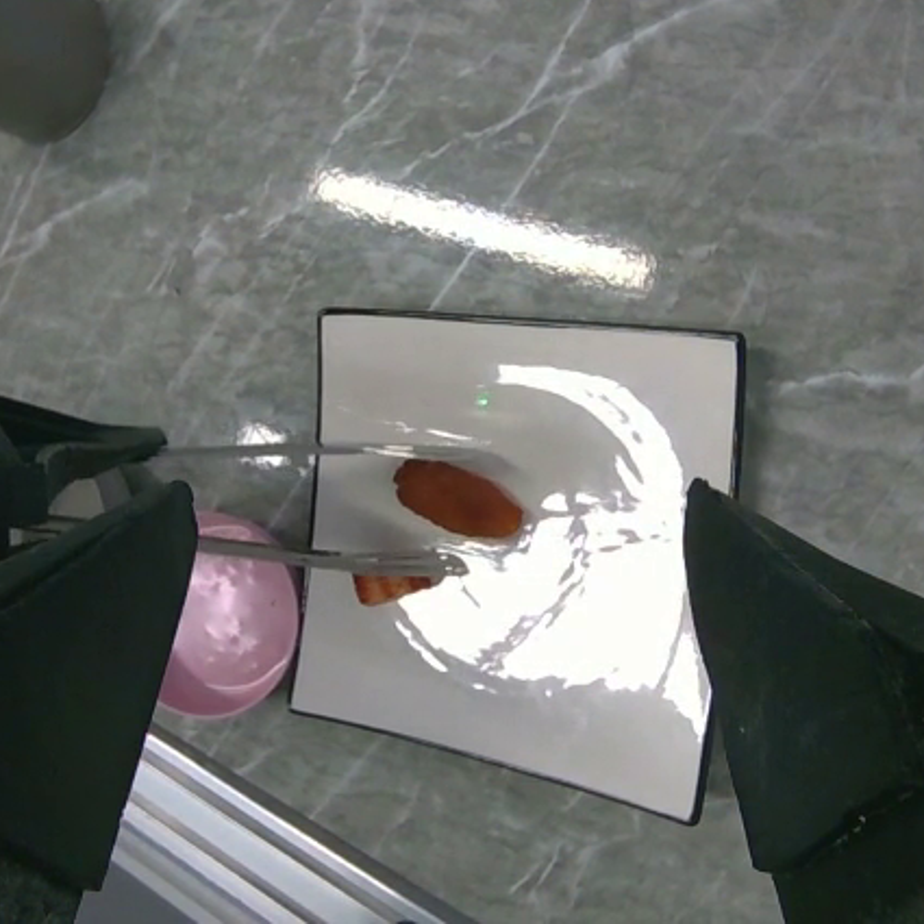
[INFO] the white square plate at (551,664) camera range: 40.6 centimetres
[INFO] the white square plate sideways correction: 4.6 centimetres right
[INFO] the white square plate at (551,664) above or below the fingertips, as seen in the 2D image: below
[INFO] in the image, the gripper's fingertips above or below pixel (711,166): below
